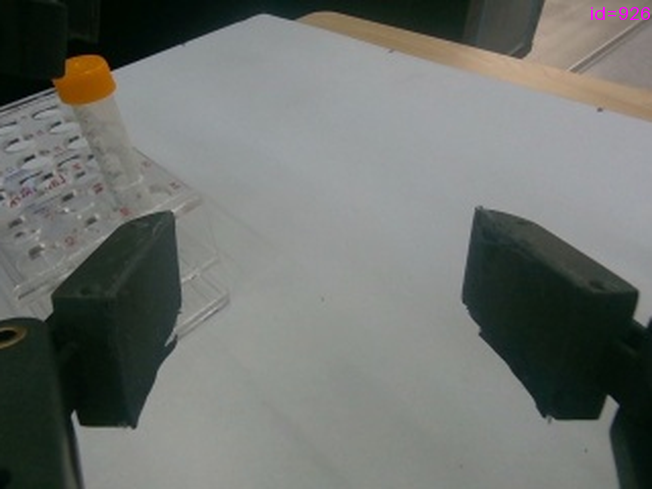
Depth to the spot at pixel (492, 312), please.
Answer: 8.6 centimetres
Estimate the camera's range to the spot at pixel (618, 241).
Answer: 25.9 centimetres
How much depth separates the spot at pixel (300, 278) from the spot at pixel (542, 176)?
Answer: 6.1 centimetres
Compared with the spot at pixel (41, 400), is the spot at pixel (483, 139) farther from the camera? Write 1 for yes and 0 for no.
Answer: 1
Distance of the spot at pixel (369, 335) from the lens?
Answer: 21.7 centimetres
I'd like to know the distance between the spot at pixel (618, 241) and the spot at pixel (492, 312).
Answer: 21.8 centimetres
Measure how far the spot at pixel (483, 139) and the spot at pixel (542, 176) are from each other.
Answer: 5.3 centimetres
